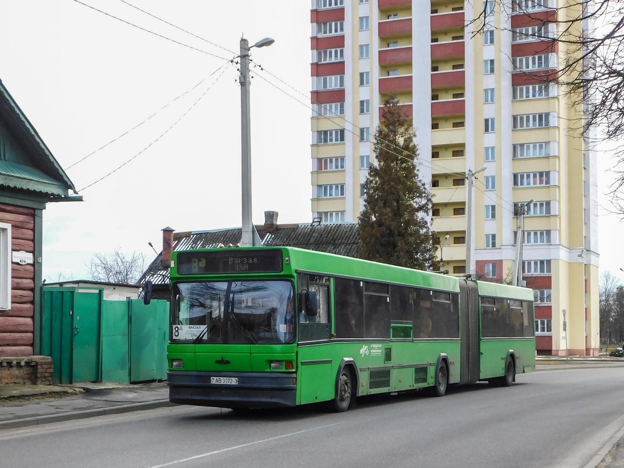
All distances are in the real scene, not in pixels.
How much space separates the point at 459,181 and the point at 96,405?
2571 inches

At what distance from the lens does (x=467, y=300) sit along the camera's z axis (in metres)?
22.7

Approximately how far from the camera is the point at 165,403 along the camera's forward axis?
16.9 metres

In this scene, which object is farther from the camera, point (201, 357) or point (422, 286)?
point (422, 286)

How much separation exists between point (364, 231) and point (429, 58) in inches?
1758

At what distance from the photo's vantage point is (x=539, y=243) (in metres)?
72.8

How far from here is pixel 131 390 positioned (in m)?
18.6

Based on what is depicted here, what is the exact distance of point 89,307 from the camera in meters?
19.1

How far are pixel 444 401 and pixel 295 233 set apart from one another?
3708 cm

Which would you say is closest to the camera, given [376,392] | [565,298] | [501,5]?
[501,5]

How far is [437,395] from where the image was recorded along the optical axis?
20234 millimetres

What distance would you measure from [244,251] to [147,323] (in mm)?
7554

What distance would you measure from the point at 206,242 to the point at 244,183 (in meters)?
36.4

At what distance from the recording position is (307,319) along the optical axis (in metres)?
14.1

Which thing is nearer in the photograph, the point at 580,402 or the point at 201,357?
the point at 201,357

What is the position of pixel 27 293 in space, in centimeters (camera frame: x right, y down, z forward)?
(-619, 130, 1827)

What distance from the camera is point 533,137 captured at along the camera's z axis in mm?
73995

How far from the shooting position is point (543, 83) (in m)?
10.1

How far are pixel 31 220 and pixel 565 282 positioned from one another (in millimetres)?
62102

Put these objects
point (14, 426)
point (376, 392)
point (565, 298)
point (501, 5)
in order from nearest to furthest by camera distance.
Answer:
point (501, 5), point (14, 426), point (376, 392), point (565, 298)

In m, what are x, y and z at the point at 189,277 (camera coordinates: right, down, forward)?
(-2.12, 0.76, 14.50)

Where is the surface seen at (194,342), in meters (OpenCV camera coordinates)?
(-1.97, 1.82, 14.13)
